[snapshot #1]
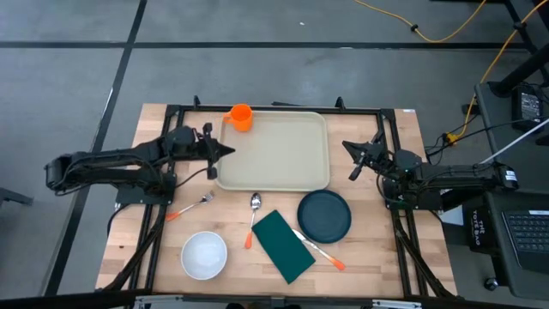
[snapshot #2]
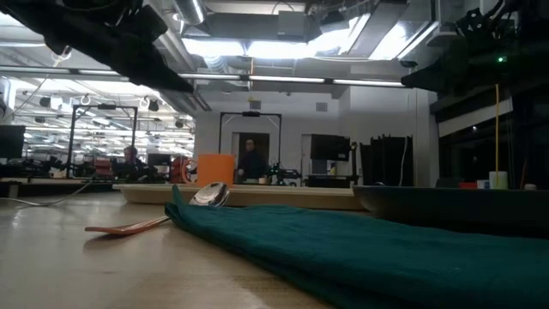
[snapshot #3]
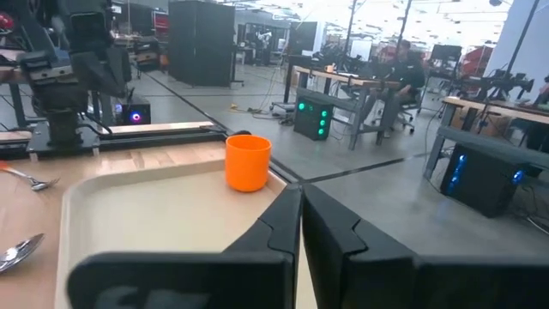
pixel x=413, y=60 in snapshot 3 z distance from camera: 4.01 m.
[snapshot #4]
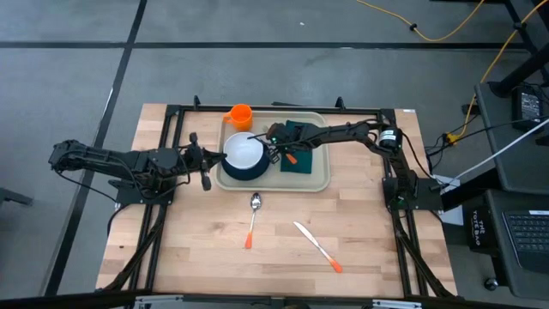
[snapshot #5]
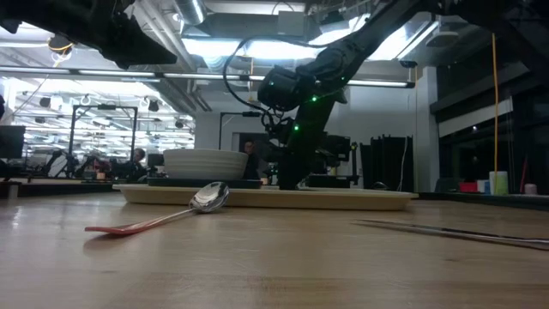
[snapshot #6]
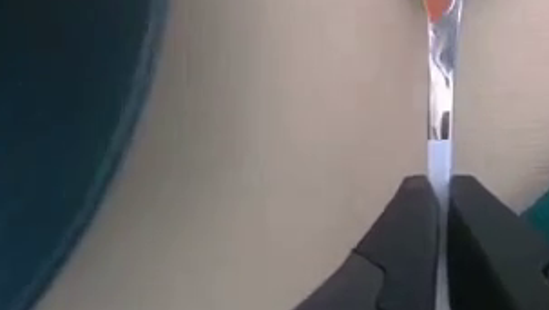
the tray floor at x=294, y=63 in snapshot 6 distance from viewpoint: 0.12 m.
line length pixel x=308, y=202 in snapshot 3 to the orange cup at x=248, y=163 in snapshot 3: 0.42 m.
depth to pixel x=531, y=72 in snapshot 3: 3.07 m.
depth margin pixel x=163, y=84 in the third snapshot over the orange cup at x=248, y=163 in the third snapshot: 4.86 m.
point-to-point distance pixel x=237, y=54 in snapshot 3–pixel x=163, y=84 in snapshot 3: 1.55 m.
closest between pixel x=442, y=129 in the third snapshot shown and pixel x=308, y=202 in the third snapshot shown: Pixel x=308, y=202 in the third snapshot shown.
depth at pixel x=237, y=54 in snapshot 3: 5.52 m.
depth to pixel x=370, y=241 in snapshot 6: 0.08 m.
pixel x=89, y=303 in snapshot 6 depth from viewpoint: 0.12 m.
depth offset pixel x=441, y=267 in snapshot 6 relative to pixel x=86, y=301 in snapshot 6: -0.03 m.
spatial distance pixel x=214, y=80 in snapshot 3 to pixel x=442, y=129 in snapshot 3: 3.96 m.
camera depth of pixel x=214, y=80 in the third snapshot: 5.29 m.
